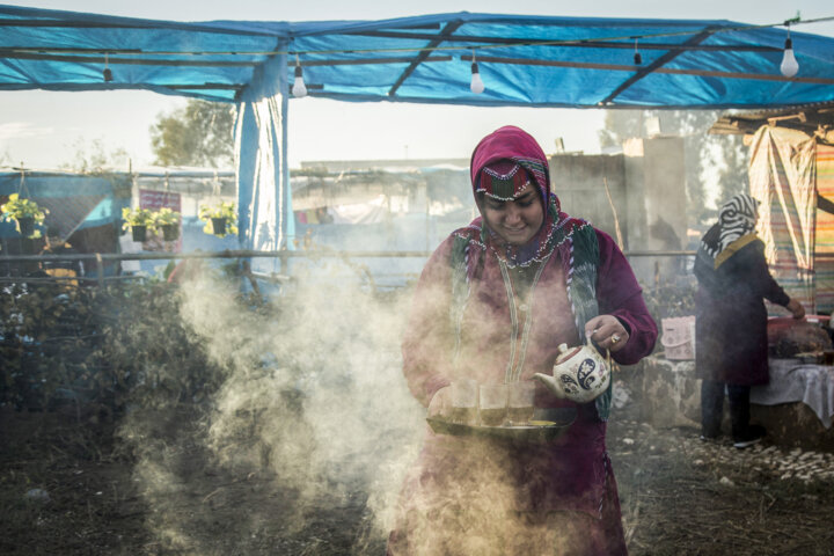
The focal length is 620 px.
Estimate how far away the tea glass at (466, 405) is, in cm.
184.7
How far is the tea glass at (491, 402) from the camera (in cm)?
183.8
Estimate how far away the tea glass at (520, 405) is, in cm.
184.8
